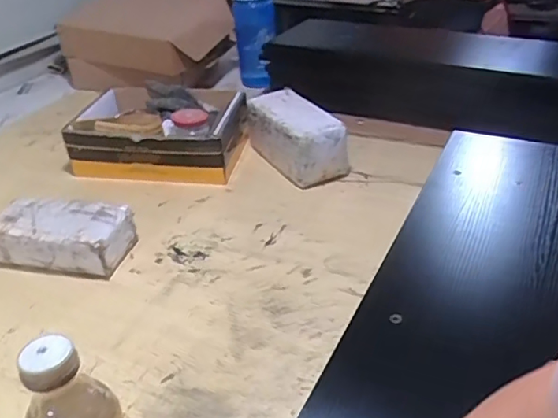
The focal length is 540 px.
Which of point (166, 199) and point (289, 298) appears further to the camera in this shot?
point (166, 199)

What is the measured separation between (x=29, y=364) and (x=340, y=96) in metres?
1.035

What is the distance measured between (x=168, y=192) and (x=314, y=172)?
279mm

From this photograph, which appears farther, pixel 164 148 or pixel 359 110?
pixel 359 110

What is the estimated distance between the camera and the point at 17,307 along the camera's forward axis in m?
0.764

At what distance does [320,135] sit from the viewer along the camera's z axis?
960 millimetres

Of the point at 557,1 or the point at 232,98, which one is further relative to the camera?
the point at 557,1

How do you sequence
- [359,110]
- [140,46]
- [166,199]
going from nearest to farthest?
[166,199] → [359,110] → [140,46]

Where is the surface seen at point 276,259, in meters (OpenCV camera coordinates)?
(-0.004, 0.077, 0.817)

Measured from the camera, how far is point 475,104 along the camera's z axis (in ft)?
3.460

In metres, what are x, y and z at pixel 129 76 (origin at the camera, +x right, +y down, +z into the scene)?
(-0.425, -0.377, 1.532)

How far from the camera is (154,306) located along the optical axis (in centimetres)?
73.6

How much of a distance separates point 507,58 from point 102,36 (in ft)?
3.304

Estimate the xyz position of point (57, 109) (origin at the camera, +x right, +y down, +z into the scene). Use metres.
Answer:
(-0.603, -0.271, 1.467)

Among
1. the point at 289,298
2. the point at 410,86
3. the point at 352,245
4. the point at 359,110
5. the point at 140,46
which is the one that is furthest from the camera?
the point at 140,46

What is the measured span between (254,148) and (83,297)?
0.519m

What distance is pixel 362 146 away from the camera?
1085 mm

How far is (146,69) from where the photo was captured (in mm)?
1471

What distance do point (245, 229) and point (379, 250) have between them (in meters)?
0.224

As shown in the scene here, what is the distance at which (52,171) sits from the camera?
110.4 centimetres

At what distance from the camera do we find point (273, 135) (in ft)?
3.377

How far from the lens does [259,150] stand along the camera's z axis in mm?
1130

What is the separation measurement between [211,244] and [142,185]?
255mm
